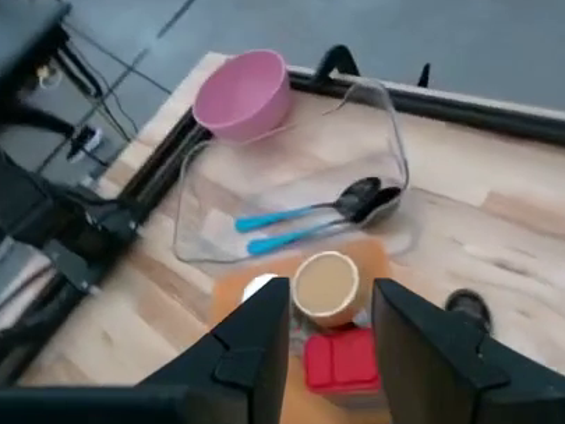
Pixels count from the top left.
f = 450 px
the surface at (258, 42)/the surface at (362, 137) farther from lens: The surface at (258, 42).
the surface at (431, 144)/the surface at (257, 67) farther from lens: The surface at (257, 67).
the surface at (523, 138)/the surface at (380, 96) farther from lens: The surface at (380, 96).
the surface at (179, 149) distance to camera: 73.9 cm.
